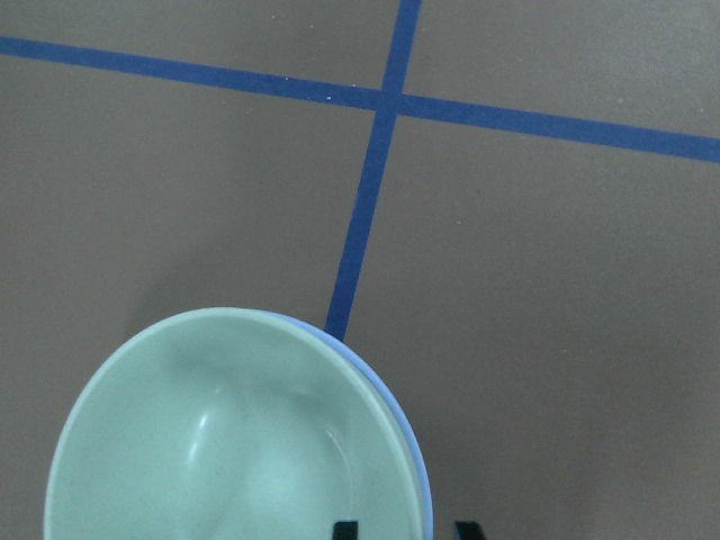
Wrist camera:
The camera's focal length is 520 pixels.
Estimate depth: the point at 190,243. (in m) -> 0.251 m
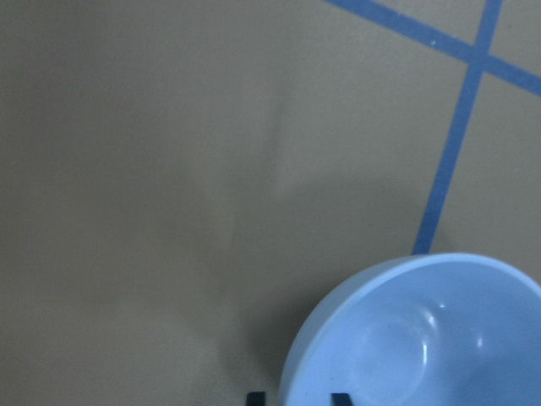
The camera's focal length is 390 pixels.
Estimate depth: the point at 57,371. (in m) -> 0.180 m
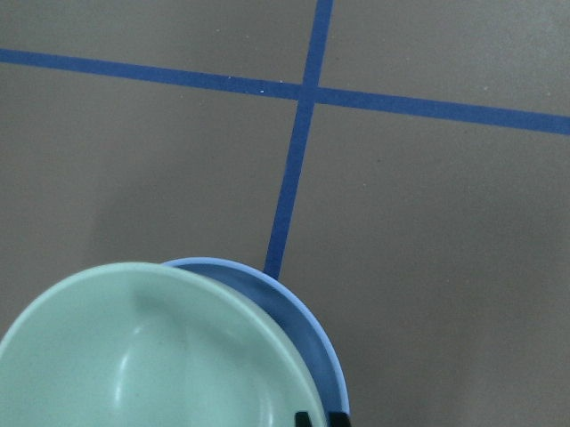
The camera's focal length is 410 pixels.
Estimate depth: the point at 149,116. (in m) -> 0.269 m
